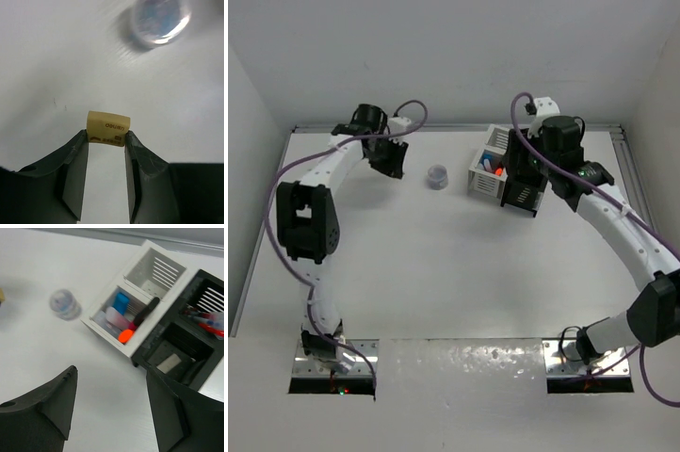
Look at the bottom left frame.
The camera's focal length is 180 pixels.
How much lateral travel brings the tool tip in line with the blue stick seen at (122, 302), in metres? 0.017 metres to the right
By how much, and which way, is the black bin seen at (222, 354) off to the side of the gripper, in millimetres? 158 millimetres to the right
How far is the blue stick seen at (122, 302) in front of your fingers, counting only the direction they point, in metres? 0.183 metres
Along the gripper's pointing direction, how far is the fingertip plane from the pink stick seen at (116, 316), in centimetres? 15.2 centimetres
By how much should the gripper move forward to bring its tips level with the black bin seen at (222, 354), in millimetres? 78 millimetres
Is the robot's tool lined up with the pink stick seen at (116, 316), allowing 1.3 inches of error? no
